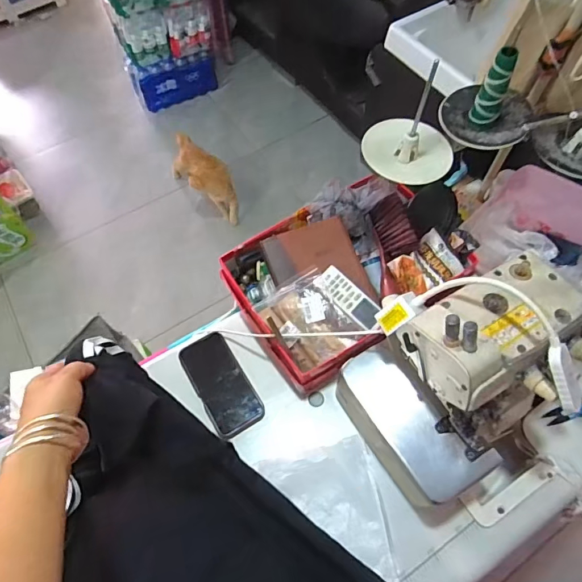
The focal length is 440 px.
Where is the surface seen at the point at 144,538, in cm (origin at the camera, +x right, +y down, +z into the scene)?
(-18.4, 31.2, 55.9)

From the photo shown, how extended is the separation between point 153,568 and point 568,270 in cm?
76.3

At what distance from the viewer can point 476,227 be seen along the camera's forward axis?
79.9 centimetres

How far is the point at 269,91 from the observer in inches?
84.51

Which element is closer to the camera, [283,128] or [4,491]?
[4,491]

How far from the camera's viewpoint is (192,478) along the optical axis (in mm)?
554

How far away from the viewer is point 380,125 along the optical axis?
636 mm

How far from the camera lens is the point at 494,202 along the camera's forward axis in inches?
32.27

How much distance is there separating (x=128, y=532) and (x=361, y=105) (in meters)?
1.61

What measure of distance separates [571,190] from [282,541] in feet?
2.29

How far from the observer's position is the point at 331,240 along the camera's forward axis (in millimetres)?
729

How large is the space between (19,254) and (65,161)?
1.881 feet

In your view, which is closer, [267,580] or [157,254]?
[267,580]

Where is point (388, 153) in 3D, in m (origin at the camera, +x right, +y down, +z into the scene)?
(0.137, -0.194, 0.623)

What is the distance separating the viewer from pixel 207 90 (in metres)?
2.09

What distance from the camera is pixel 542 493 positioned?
62.9cm

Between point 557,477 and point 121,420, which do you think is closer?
point 121,420

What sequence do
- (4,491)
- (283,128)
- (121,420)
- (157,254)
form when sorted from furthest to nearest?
(283,128) > (157,254) > (121,420) > (4,491)

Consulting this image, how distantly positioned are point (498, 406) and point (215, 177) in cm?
126.5

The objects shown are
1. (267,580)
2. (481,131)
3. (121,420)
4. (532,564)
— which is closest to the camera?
(121,420)

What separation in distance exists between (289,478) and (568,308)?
42.3cm

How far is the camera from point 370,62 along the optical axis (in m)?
1.47

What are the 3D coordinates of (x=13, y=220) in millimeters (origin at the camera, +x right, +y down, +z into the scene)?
(-1035, -264, 1652)
